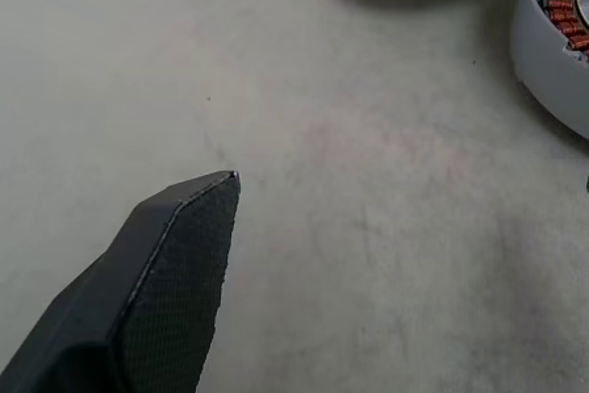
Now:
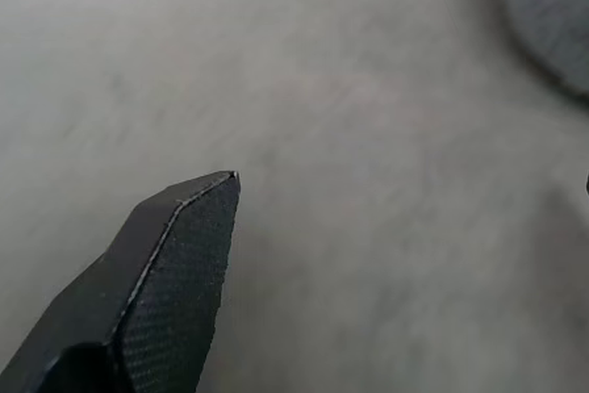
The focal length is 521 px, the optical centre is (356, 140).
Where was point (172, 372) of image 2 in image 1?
on the gripper
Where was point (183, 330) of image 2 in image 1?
on the gripper
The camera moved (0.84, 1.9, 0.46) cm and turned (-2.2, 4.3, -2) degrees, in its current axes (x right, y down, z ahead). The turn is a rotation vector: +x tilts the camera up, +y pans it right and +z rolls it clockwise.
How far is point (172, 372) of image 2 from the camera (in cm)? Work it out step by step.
Match in image 1: it moves with the camera, so can't triangulate
Depth by eye: about 6.8 cm
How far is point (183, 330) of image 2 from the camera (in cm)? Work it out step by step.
Match in image 1: it moves with the camera, so can't triangulate
Depth by eye: about 7.1 cm
